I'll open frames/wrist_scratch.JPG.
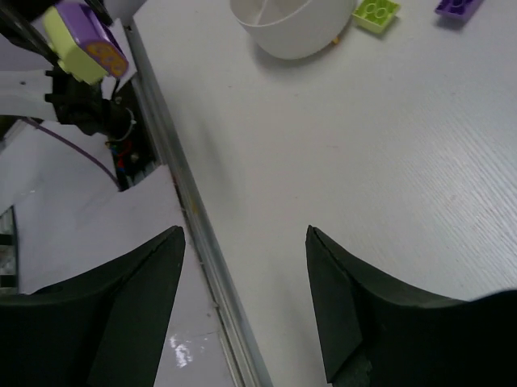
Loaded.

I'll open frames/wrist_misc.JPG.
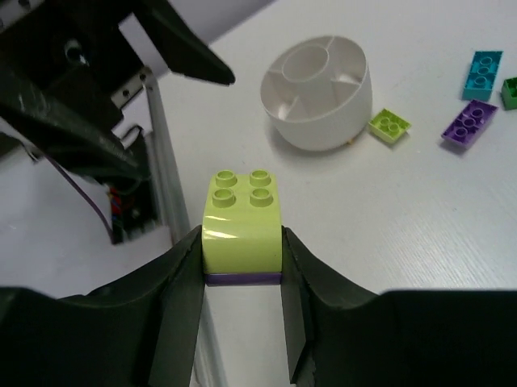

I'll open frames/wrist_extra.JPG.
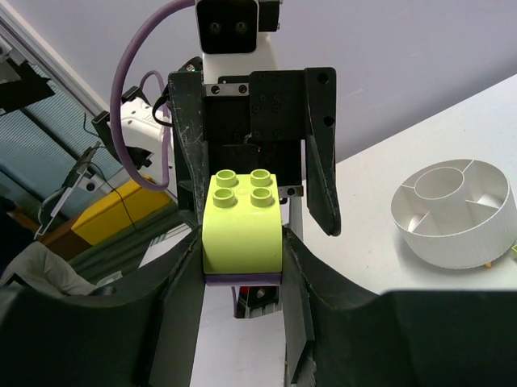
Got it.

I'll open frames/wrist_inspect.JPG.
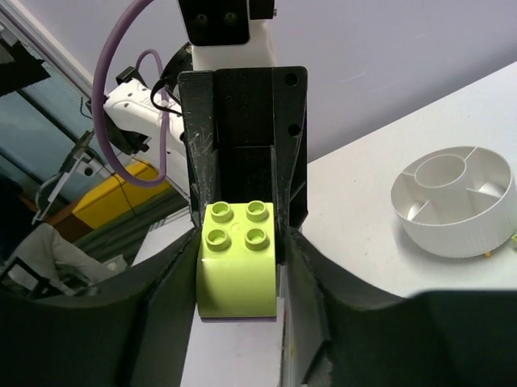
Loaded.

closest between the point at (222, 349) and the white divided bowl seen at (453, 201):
The white divided bowl seen at (453, 201).
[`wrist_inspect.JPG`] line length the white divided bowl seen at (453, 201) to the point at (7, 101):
4030 mm.
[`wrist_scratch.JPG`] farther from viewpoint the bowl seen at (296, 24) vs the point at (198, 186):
The point at (198, 186).
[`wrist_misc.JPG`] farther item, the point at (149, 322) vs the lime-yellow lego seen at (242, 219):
The lime-yellow lego seen at (242, 219).
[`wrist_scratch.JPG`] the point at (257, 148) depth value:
453 mm.
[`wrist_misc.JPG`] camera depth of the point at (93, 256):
585 mm.
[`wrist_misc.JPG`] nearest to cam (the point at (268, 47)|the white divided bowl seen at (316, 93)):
The white divided bowl seen at (316, 93).
